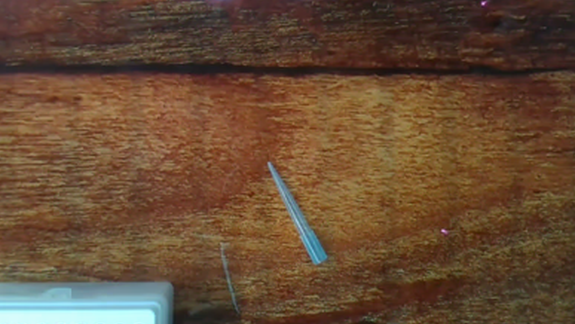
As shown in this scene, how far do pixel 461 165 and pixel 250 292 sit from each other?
156mm

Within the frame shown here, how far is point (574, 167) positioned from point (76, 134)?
1.032ft

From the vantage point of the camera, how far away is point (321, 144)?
42.5 centimetres

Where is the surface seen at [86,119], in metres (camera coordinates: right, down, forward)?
(-0.126, -0.027, 0.417)

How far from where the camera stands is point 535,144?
1.416ft

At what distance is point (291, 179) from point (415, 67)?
0.105m

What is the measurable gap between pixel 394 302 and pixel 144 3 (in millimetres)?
245

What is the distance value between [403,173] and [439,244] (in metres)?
0.050

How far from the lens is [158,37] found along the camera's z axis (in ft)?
1.371

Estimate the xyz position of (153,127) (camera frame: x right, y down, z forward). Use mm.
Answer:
(-84, -22, 419)

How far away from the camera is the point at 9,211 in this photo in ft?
1.363

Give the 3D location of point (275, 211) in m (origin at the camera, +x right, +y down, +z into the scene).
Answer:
(-0.008, 0.031, 0.424)

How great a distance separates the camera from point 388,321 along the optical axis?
42.9cm

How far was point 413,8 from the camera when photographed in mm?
426

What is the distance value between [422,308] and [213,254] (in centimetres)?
13.7

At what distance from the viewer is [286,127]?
1.388ft

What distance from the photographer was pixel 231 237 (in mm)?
423

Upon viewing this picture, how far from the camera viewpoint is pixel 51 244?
417mm
